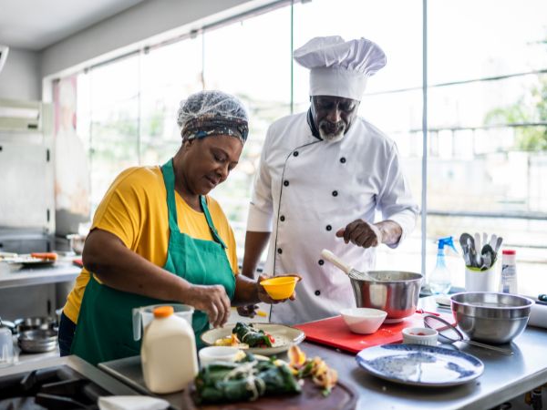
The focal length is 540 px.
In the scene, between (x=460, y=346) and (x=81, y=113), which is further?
(x=81, y=113)

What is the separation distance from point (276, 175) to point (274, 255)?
0.36 m

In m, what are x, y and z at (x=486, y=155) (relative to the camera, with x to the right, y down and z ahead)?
(1.35, -0.31, 3.40)

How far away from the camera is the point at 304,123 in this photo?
2.44 meters

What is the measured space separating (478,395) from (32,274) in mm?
3050

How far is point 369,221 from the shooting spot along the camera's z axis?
91.6 inches

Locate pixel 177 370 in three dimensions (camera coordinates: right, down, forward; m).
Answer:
(-0.21, 0.36, 1.16)

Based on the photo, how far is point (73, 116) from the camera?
6499 mm

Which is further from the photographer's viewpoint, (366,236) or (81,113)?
(81,113)

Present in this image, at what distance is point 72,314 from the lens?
176cm

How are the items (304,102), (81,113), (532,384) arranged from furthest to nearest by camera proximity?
(81,113)
(304,102)
(532,384)

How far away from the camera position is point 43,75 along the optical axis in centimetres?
667

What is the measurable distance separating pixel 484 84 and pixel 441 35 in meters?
0.41

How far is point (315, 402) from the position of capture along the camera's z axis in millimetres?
1056

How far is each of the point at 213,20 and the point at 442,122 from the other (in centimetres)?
198

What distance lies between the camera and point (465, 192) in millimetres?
4057

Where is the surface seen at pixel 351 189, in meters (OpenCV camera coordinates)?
(0.33, -0.07, 2.26)

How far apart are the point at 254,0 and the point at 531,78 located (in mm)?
1890

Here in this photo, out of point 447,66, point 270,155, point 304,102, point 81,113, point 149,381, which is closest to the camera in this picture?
point 149,381

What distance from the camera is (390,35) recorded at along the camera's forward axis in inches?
128

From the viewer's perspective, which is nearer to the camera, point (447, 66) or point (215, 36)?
point (447, 66)

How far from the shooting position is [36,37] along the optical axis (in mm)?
6015

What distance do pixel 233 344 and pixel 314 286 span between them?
84 cm
